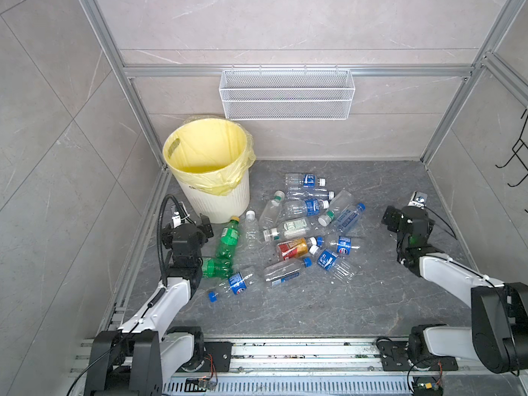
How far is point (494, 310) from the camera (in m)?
0.44
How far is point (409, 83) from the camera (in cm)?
99.5
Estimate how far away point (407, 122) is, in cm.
112.9
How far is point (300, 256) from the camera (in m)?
0.92
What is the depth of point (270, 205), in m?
1.06
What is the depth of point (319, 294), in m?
0.86
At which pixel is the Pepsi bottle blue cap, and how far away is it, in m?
(237, 283), 0.827 m
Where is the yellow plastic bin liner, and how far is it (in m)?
(213, 155), 1.033 m
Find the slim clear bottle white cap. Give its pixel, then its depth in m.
(253, 242), 0.973 m
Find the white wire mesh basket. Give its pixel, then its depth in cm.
(308, 101), 95.2 cm
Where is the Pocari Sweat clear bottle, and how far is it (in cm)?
(298, 208), 105.4 cm
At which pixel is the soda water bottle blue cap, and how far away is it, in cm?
(350, 215), 98.2 cm
